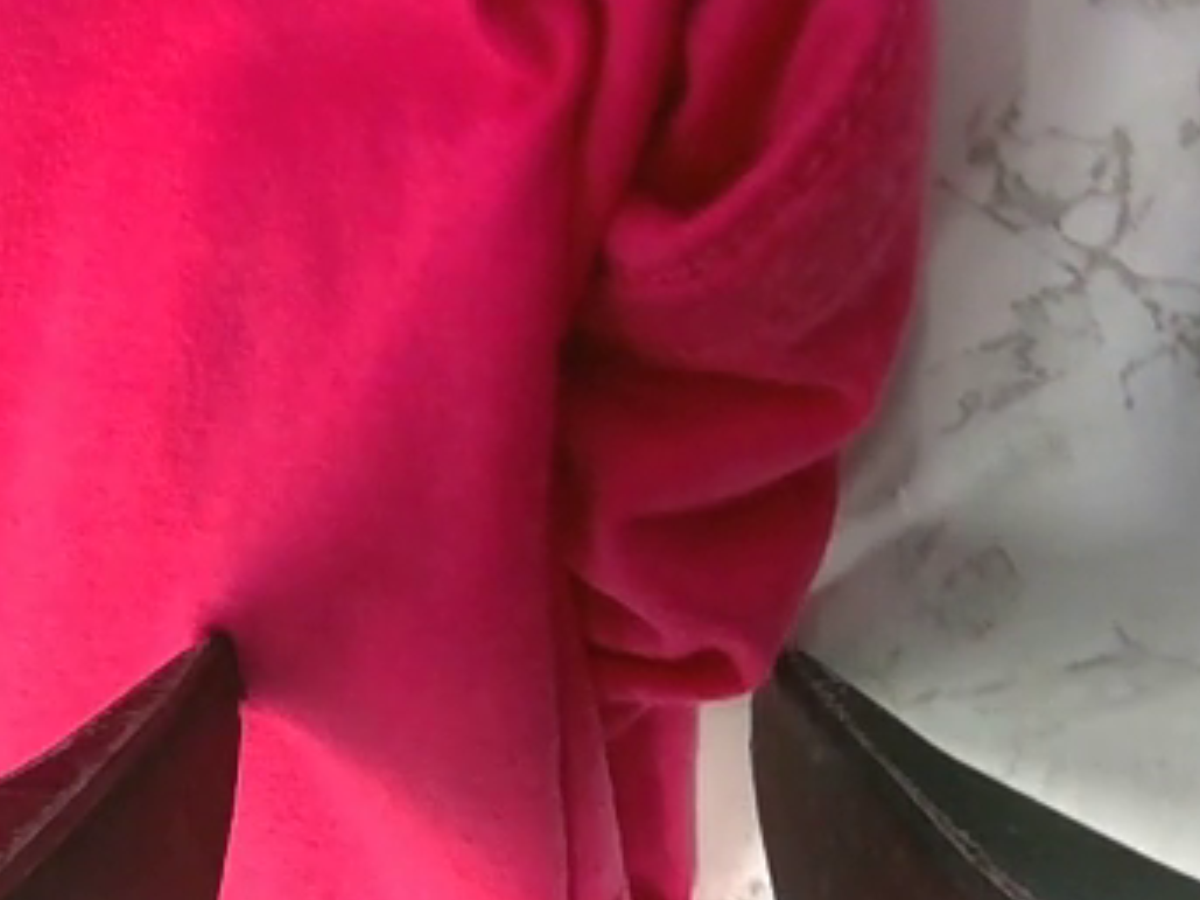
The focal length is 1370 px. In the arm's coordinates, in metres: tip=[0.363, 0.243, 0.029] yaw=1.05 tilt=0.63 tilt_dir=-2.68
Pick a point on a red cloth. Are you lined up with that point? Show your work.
Red cloth: at (92, 152)
Where the gripper would land if it went straight down: (493, 677)
Offset right in the picture ≈ -0.035 m
Offset up in the picture ≈ 0.056 m
Picture right, in the arm's axes = (cos(yaw), sin(yaw)) = (cos(1.05), sin(1.05)) = (0.498, 0.867)
Picture up, in the arm's axes = (-sin(yaw), cos(yaw)) = (-0.867, 0.498)
Move = offset right × picture right + offset up × picture up = -0.035 × (0.498, 0.867) + 0.056 × (-0.867, 0.498) = (-0.066, -0.002) m
Target = tip + move = (0.363, 0.243) + (-0.066, -0.002) = (0.297, 0.241) m
Length of the move = √((-0.066)² + (-0.002)²) = 0.066 m
Lined up (within 0.02 m)? 0.066 ≥ 0.02, so no
